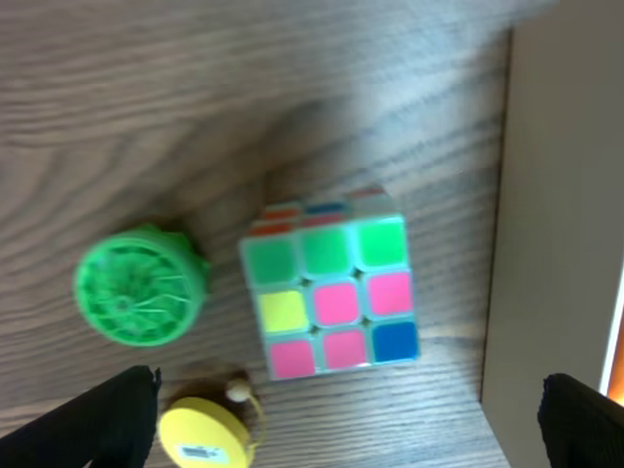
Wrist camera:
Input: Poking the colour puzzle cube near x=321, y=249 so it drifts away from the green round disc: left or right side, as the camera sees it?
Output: left
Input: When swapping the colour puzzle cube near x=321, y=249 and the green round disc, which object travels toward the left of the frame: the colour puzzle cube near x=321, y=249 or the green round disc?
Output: the colour puzzle cube
